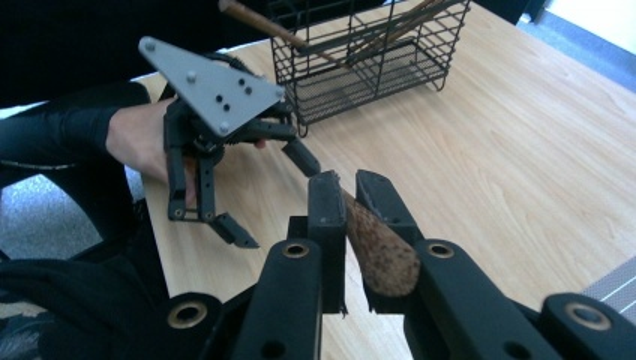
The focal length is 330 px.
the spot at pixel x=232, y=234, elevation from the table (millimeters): 50
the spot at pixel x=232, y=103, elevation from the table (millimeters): 142
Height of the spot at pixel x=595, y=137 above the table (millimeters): 0
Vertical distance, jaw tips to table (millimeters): 186
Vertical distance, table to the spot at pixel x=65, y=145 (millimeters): 72
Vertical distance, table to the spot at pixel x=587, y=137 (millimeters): 0
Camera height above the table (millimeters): 281
